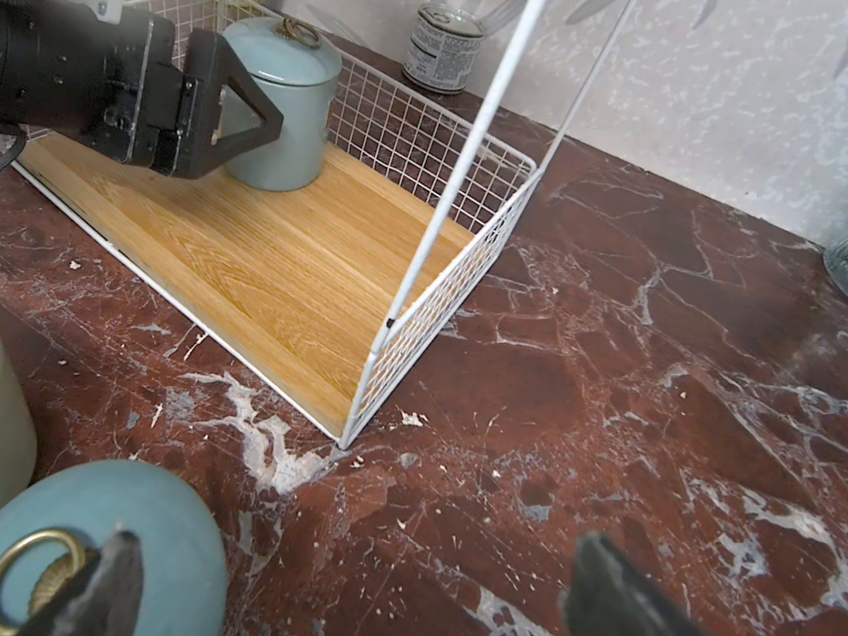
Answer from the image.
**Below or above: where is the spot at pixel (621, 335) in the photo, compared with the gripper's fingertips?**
above

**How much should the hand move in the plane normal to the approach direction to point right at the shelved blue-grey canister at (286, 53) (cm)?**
left: 4.6 and up: 4.7

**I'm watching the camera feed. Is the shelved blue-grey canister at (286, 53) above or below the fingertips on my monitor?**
above

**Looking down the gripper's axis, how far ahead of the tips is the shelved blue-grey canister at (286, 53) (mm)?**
291

